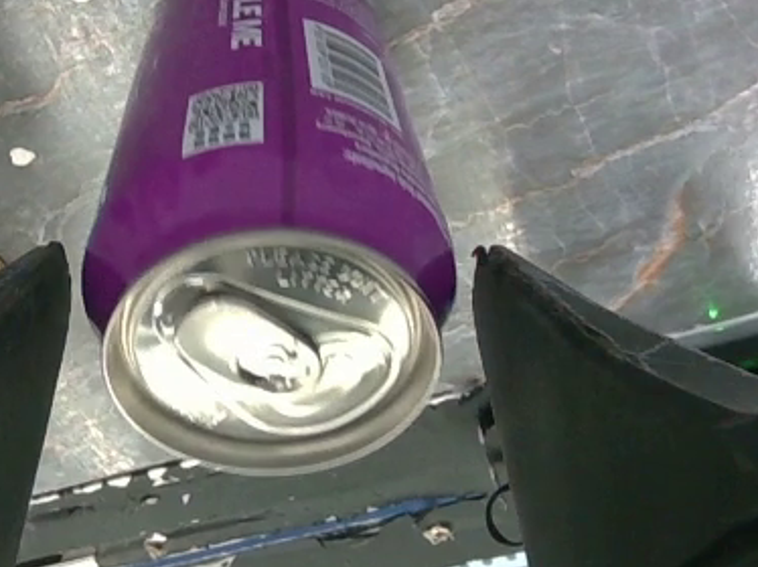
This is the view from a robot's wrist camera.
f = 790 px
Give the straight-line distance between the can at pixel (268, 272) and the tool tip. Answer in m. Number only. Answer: 0.03
